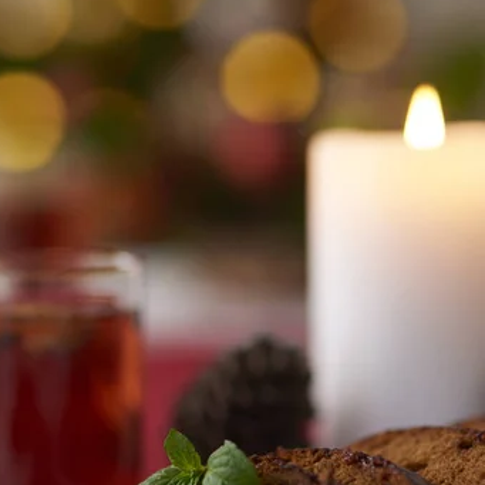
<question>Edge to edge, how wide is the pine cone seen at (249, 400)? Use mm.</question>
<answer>About 50 mm, judging by the image.</answer>
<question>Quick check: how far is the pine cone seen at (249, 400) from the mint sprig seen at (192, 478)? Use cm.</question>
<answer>Somewhere around 17.1 cm.</answer>
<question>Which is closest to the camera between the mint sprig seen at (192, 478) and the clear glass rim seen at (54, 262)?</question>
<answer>The mint sprig is closer to the camera.</answer>
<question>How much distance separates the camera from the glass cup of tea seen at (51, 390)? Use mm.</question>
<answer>That's 639 mm.</answer>
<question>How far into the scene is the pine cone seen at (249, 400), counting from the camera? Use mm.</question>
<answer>688 mm or so.</answer>
